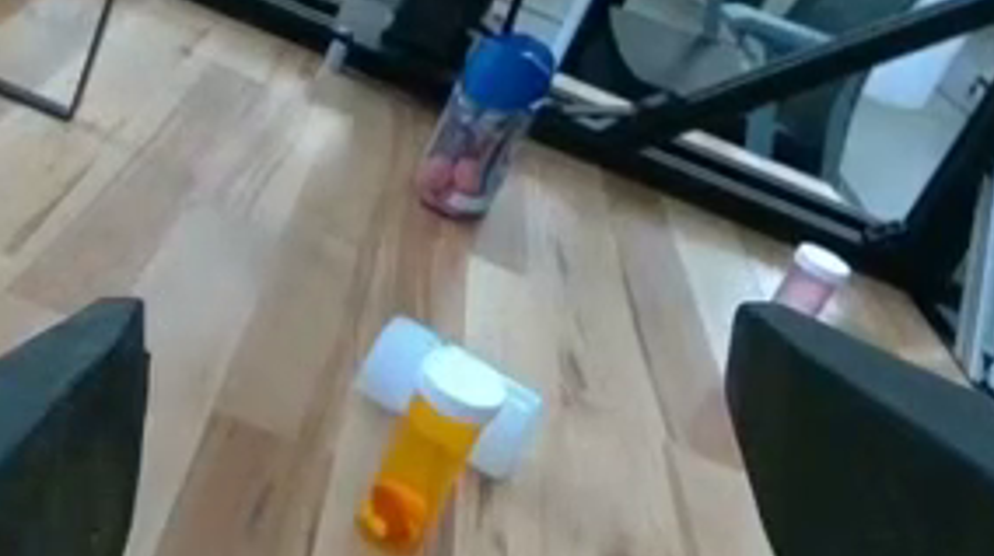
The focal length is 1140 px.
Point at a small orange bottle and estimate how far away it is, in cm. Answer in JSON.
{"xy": [460, 396], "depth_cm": 32.8}
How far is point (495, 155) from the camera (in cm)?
56.8
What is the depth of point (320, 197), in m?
0.553
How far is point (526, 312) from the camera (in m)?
0.525
